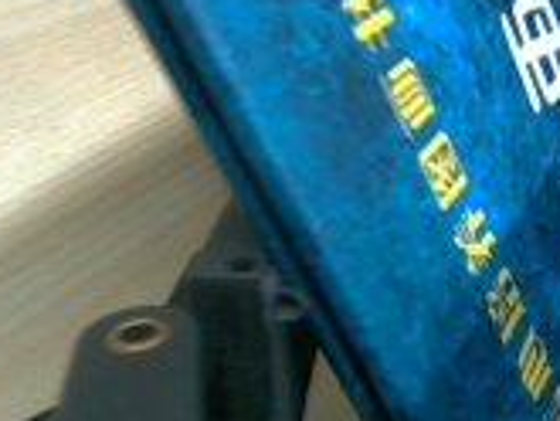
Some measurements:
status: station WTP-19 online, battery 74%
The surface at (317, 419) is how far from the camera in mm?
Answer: 149 millimeters
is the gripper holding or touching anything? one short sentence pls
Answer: It appears to be against a blue, book-like object with yellow characters on it, though a firm grip isn't clear.
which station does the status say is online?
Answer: Station WTP-19 is online.
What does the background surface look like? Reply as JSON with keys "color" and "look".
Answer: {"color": "pale beige", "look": "wood grain"}
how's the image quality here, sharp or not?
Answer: Blurry and low-res
